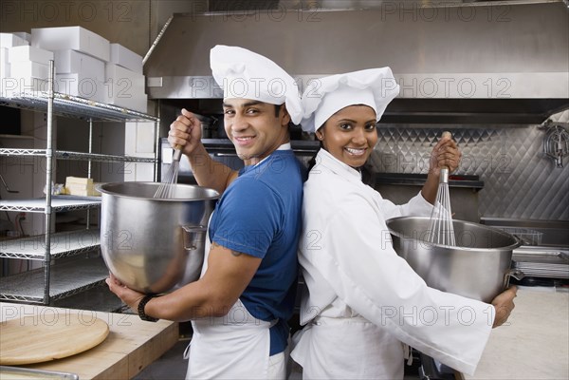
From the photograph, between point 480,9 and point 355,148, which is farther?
point 480,9

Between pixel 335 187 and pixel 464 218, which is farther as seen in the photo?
pixel 464 218

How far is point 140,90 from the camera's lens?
3.01m

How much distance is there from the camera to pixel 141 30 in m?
3.28

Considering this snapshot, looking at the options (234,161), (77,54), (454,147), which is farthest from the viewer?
(234,161)

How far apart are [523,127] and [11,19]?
4.40 metres

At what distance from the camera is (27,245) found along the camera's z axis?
252 cm

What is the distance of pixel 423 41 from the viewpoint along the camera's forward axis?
2859 mm

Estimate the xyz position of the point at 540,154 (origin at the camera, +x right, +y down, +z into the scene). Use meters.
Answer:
(2.07, -0.29, 3.34)

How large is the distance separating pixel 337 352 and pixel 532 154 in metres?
3.05

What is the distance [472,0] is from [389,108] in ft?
3.35

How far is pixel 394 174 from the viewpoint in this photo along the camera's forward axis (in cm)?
329

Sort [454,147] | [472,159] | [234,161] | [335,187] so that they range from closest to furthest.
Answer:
1. [335,187]
2. [454,147]
3. [234,161]
4. [472,159]

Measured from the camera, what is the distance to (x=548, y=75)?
2.64m

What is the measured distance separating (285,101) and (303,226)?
0.33 metres

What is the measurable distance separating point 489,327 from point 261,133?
0.71 metres

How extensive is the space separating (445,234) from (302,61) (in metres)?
2.13

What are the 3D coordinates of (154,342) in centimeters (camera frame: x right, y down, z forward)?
(-34, 40, 107)

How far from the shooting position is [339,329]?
1061 mm

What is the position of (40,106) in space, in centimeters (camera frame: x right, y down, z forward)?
(-164, -56, 277)

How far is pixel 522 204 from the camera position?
3387 millimetres

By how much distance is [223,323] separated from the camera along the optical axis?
3.54ft

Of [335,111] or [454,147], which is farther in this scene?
[454,147]
